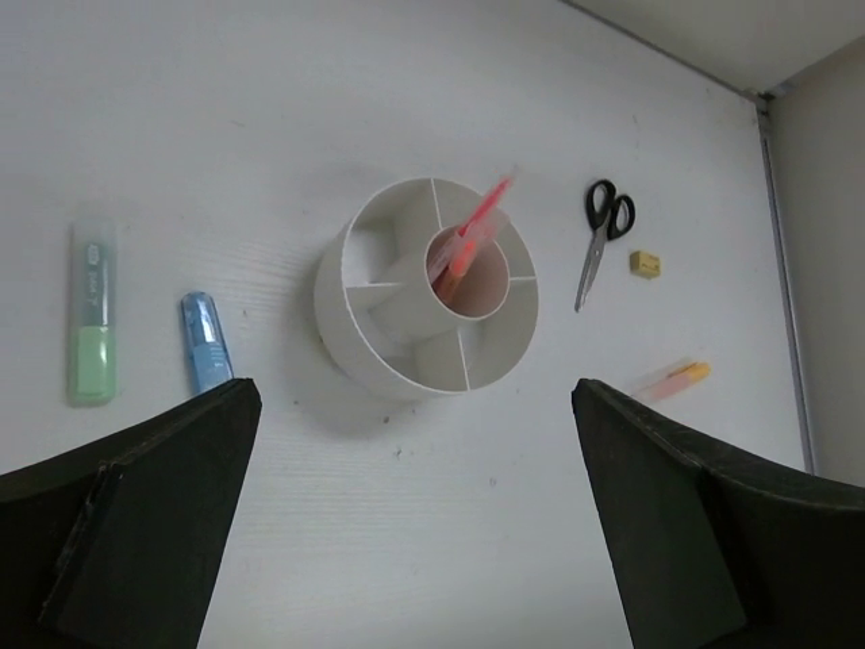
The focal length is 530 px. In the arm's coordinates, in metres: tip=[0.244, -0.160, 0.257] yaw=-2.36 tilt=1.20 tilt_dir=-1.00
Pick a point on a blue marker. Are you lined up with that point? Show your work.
Blue marker: pixel (206, 344)
Where the gripper would land if lowered straight down: (259, 438)
Gap right in the image ≈ -0.041 m
Gap up in the image ≈ 0.059 m
Image right, in the arm's axes = (cos(yaw), sin(yaw)) = (cos(-2.36), sin(-2.36)) = (-0.710, -0.704)
Image up, in the arm's axes = (-sin(yaw), cos(yaw)) = (0.704, -0.710)
Move = gap right · image right + gap up · image up = -0.041 · (-0.710, -0.704) + 0.059 · (0.704, -0.710) = (0.071, -0.013) m
Target = tip + move = (0.244, -0.160) + (0.071, -0.013) = (0.315, -0.173) m
Length of the move = √(0.071² + (-0.013)²) = 0.072 m
Lined up (within 0.02 m)? 0.072 ≥ 0.02, so no
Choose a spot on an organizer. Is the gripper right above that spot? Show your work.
Organizer: pixel (412, 348)
Where the gripper would land if lowered straight down: (259, 438)
Gap right in the image ≈ 0.099 m
Gap up in the image ≈ 0.067 m
Image right, in the arm's axes = (cos(yaw), sin(yaw)) = (cos(-2.36), sin(-2.36)) = (-0.710, -0.704)
Image up, in the arm's axes = (-sin(yaw), cos(yaw)) = (0.704, -0.710)
Move = gap right · image right + gap up · image up = 0.099 · (-0.710, -0.704) + 0.067 · (0.704, -0.710) = (-0.023, -0.117) m
Target = tip + move = (0.244, -0.160) + (-0.023, -0.117) = (0.221, -0.277) m
Length of the move = √((-0.023)² + (-0.117)²) = 0.119 m
Lined up (within 0.02 m)? 0.119 ≥ 0.02, so no
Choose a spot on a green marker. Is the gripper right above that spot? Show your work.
Green marker: pixel (95, 246)
Where the gripper would land if lowered straight down: (259, 438)
Gap right in the image ≈ -0.111 m
Gap up in the image ≈ 0.114 m
Image right, in the arm's axes = (cos(yaw), sin(yaw)) = (cos(-2.36), sin(-2.36)) = (-0.710, -0.704)
Image up, in the arm's axes = (-sin(yaw), cos(yaw)) = (0.704, -0.710)
Move = gap right · image right + gap up · image up = -0.111 · (-0.710, -0.704) + 0.114 · (0.704, -0.710) = (0.159, -0.003) m
Target = tip + move = (0.244, -0.160) + (0.159, -0.003) = (0.403, -0.163) m
Length of the move = √(0.159² + (-0.003)²) = 0.159 m
Lined up (within 0.02 m)? 0.159 ≥ 0.02, so no
